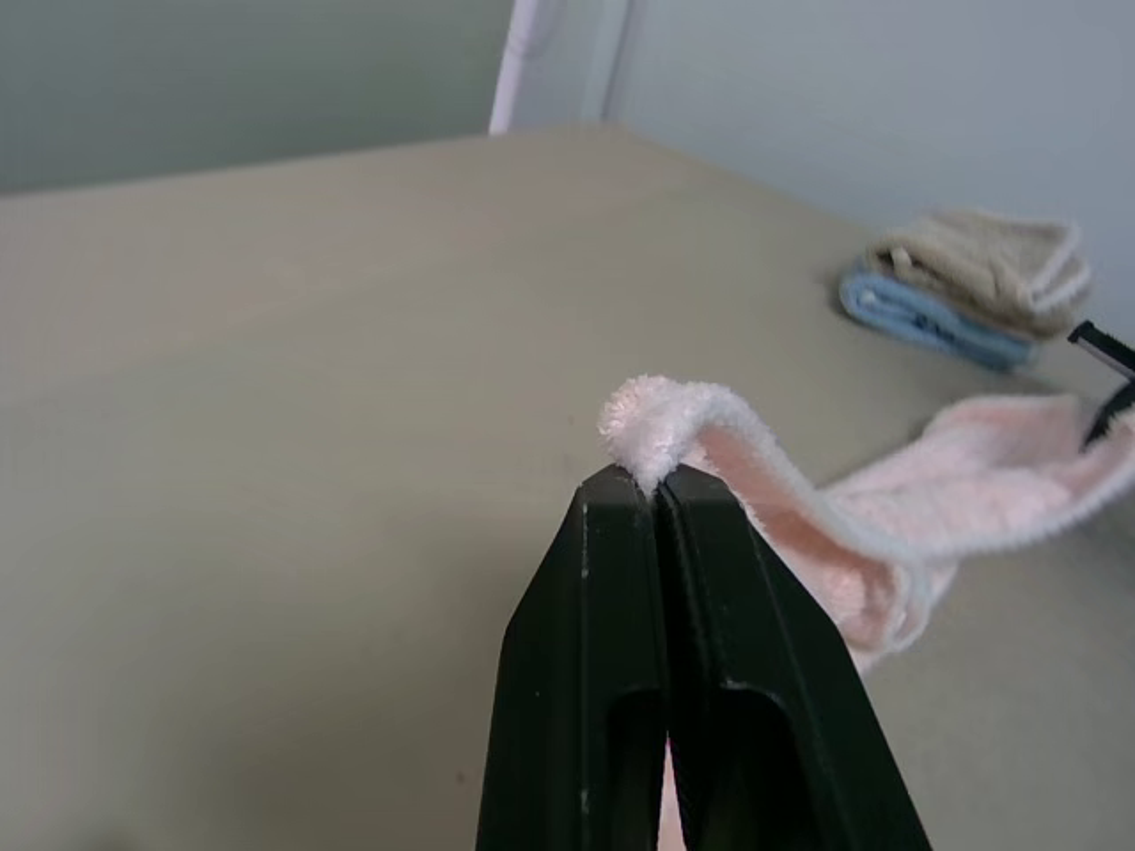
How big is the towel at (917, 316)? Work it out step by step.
Actual size ≈ 14.4 cm
Edges: (839, 287), (1029, 359)
Size in the image = √((1029 - 839)² + (359 - 287)²) = 203 px
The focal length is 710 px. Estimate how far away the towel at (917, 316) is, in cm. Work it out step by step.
Depth = focal length × actual size / size in the image = 710 × 14.4 / 203 = 50.4 cm
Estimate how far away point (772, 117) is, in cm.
85.3
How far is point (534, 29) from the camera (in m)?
0.923
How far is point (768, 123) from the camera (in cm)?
85.7
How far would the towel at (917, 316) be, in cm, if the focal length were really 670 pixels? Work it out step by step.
Depth = focal length × actual size / size in the image = 670 × 14.4 / 203 = 47.5 cm
